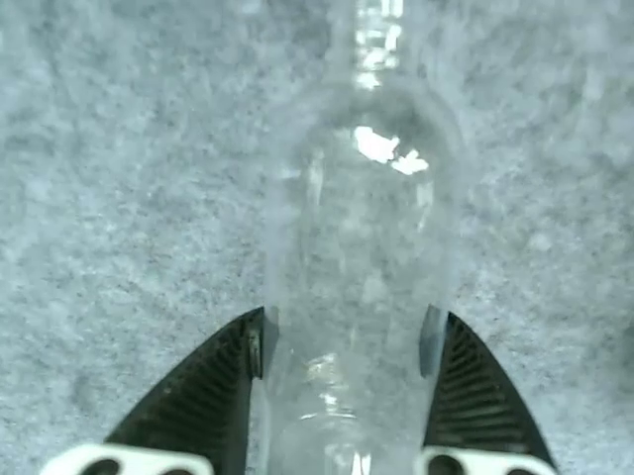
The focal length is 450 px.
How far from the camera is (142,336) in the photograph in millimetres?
141

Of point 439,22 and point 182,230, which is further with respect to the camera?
point 182,230

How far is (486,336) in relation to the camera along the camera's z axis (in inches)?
5.39

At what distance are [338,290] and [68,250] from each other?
78 millimetres

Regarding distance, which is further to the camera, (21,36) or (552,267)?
(552,267)

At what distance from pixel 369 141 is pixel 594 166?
58 millimetres

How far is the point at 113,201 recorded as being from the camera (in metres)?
0.12

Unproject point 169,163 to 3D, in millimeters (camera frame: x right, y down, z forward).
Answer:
(-41, -19, 117)

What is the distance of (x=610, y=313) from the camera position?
5.22 inches

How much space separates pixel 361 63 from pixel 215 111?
1.47 inches

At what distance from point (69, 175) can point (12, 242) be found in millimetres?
30

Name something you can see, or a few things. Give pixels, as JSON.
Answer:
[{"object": "clear bottle", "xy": [357, 227]}]

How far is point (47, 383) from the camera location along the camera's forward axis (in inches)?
5.92

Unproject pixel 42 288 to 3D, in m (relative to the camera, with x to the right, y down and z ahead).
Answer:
(-0.086, 0.015, 0.135)

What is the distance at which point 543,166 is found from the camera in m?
0.11

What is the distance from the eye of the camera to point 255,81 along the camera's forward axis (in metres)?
0.11

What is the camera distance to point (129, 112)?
112 mm

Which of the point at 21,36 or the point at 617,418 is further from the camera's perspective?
the point at 617,418
